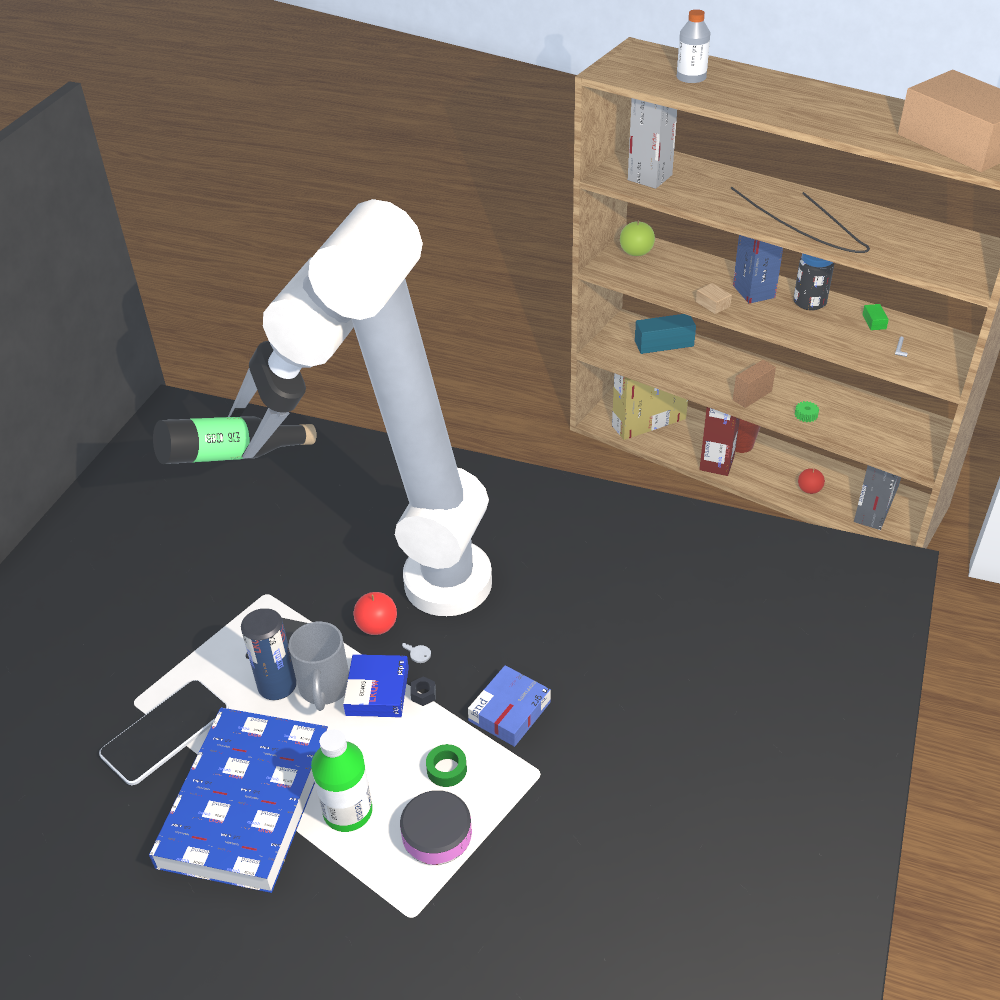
> Checking: how far is the phone @ (162, 732) from my camera right now?
Approximately 1.55 metres.
> What's the camera depth reading for the bottle @ (341, 782)?
Approximately 1.38 metres.
> closest to cam between the mug @ (322, 674) and the spot at pixel (514, 390)?
The mug @ (322, 674).
